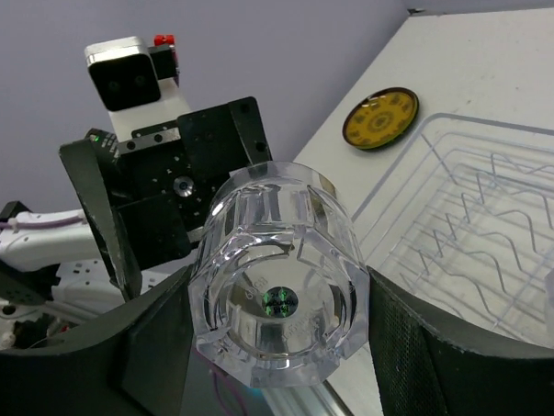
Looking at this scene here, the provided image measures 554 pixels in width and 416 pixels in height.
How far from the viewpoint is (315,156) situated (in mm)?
801

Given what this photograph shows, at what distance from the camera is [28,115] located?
0.618m

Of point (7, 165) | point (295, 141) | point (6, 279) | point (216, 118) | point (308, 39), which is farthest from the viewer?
point (295, 141)

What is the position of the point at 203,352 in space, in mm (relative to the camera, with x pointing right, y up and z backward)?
(-26, -51, -127)

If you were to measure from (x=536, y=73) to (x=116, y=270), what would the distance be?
0.643 m

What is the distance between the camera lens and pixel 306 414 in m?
0.495

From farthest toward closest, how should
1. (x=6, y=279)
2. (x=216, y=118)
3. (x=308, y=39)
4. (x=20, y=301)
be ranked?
(x=308, y=39) > (x=20, y=301) > (x=6, y=279) > (x=216, y=118)

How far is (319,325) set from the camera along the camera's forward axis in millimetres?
129

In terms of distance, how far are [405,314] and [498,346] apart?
2.7 centimetres

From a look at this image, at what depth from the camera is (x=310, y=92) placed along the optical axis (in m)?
0.863

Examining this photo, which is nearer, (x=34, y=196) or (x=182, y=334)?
(x=182, y=334)

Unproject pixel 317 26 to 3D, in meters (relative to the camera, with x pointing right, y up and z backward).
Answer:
(0.090, 0.403, -0.807)

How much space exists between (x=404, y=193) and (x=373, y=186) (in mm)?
66

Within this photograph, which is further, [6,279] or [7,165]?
[7,165]

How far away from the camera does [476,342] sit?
0.234 ft

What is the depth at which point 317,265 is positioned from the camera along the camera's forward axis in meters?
0.124

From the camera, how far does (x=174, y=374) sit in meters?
0.106

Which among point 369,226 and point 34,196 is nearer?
point 369,226

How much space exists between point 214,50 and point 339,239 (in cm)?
69.4

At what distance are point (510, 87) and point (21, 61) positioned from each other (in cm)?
78.0

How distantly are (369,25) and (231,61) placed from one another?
1.194ft

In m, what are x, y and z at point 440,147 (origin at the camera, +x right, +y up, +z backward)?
(0.270, 0.100, -0.592)

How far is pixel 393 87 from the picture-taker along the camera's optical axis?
0.712 m
